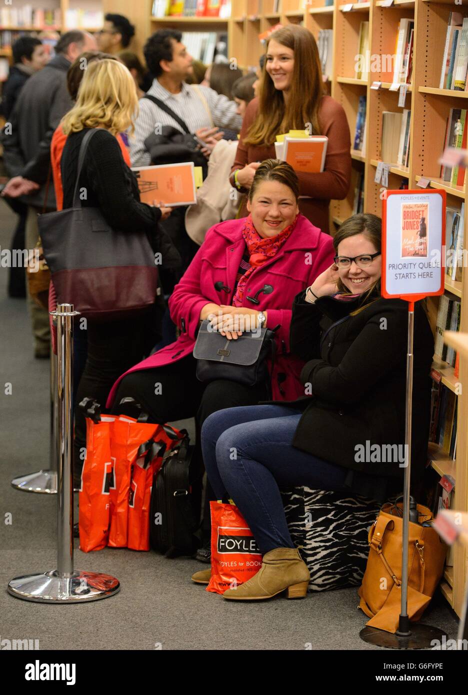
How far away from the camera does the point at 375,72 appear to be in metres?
4.09

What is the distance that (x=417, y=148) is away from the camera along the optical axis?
3328 millimetres

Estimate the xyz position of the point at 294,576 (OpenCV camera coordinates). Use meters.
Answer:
(0.19, 0.73, 3.02)

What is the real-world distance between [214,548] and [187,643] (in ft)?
1.44

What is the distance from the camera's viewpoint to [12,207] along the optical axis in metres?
6.18

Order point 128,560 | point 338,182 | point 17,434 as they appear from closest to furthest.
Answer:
point 128,560
point 338,182
point 17,434

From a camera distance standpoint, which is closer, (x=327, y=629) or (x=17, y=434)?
(x=327, y=629)

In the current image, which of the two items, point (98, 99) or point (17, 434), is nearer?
point (98, 99)

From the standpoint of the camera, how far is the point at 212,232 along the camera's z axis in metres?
3.66

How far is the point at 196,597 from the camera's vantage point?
306 centimetres

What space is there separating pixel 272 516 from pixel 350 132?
7.09ft

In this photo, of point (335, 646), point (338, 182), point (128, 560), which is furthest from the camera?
point (338, 182)

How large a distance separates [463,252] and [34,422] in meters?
2.92

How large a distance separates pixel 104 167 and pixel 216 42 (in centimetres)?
559

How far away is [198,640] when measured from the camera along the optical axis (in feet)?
8.98

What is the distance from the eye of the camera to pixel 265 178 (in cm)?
347

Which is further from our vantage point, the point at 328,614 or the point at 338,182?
the point at 338,182

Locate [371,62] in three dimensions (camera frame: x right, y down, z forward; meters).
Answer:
(0.59, -1.22, 4.05)

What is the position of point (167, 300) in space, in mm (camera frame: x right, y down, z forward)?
(-369, -262, 5215)

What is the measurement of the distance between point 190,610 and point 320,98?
223 centimetres

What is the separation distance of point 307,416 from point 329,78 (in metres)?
2.57

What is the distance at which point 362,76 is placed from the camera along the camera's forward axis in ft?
14.7

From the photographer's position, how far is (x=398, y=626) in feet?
9.09
